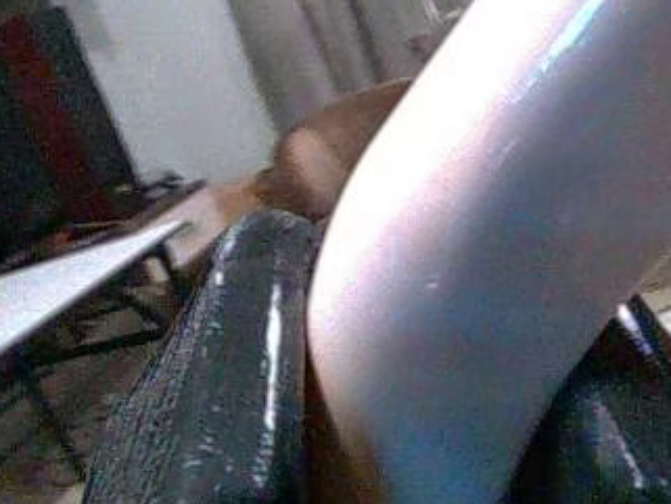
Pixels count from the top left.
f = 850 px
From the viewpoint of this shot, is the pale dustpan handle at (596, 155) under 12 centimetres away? Yes
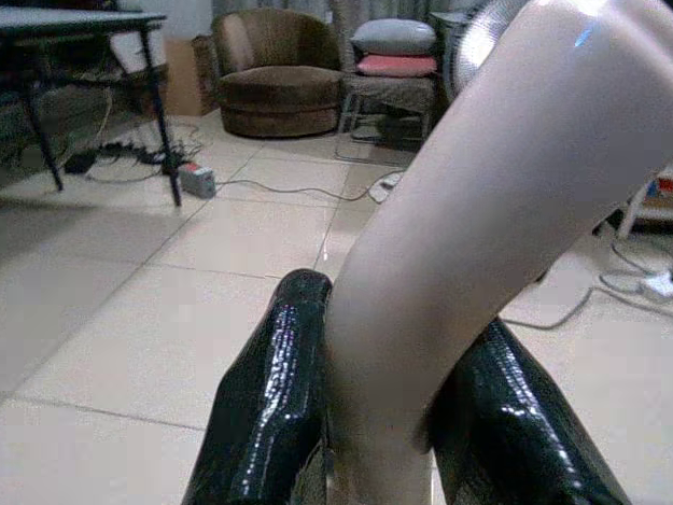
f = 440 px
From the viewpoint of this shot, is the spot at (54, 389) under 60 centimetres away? No
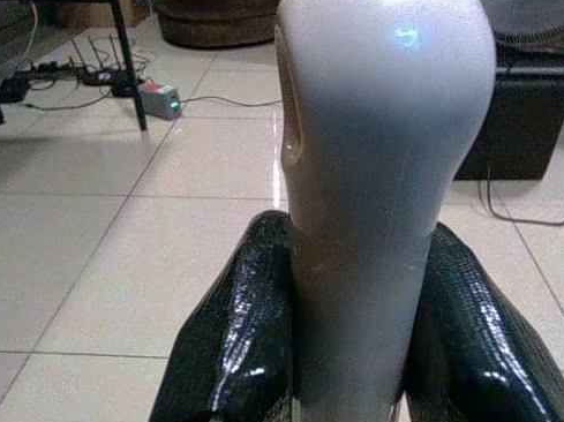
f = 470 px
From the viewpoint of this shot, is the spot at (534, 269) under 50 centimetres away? No
